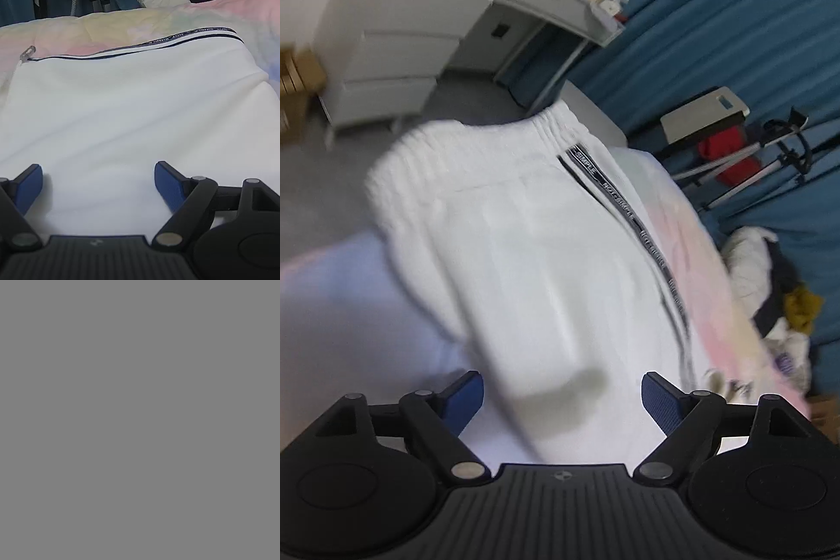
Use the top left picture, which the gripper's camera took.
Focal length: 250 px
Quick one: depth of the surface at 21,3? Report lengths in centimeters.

138.5 centimeters

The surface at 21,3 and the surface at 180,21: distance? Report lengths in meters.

1.468 meters

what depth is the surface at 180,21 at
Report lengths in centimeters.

46.3 centimeters

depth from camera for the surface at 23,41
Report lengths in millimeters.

424 millimeters

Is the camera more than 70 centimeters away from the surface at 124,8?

Yes

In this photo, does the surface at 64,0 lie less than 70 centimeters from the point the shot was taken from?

No

